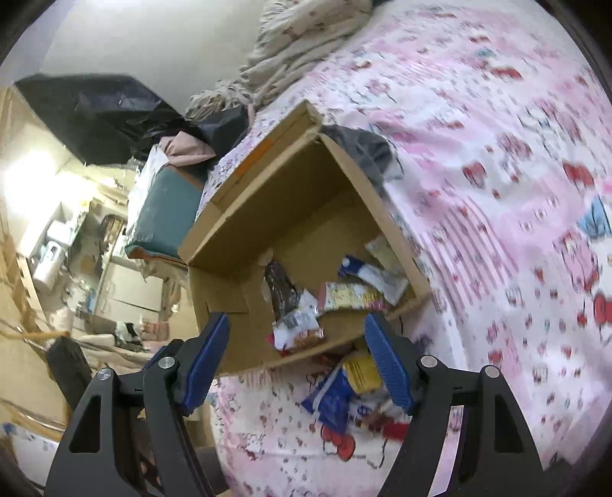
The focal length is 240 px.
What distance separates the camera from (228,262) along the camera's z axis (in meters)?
0.378

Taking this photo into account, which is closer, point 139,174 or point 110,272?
point 139,174

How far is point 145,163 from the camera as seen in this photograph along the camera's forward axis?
97.4 centimetres

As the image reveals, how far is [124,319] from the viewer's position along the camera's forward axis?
195.6 cm

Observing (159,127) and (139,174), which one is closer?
(159,127)

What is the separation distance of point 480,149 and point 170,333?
2535 mm

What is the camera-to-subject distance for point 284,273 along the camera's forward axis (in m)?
0.342

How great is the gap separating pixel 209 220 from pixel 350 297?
32.0 centimetres

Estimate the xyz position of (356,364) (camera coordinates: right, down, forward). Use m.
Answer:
(0.060, 0.109, 0.212)

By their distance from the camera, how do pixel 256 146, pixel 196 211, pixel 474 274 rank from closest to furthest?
1. pixel 474 274
2. pixel 256 146
3. pixel 196 211

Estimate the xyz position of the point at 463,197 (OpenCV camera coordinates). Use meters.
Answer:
(0.181, -0.062, 0.205)

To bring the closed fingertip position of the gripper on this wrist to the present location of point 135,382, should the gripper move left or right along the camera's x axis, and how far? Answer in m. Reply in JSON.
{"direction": "left", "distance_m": 0.062}

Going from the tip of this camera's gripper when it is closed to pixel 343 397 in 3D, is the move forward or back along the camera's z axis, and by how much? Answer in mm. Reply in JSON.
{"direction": "forward", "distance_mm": 73}

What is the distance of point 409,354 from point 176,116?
4.259 feet

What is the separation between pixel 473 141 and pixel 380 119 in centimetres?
16.8

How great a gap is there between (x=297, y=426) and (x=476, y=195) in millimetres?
360

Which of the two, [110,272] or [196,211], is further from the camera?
[110,272]

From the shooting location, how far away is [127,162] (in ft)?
3.385

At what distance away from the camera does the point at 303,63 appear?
66.5 centimetres

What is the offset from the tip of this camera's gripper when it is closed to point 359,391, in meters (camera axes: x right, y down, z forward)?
(0.059, 0.094, 0.063)

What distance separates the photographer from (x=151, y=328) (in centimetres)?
200.7

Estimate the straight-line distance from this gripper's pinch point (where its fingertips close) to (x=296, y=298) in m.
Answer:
0.186

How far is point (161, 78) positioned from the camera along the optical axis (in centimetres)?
105.0

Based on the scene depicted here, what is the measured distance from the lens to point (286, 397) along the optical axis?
0.294 meters

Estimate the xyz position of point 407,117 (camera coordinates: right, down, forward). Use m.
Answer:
(0.169, -0.208, 0.286)

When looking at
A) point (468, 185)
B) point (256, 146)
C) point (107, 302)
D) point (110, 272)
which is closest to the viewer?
point (468, 185)

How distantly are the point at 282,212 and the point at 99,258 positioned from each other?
3.023 meters
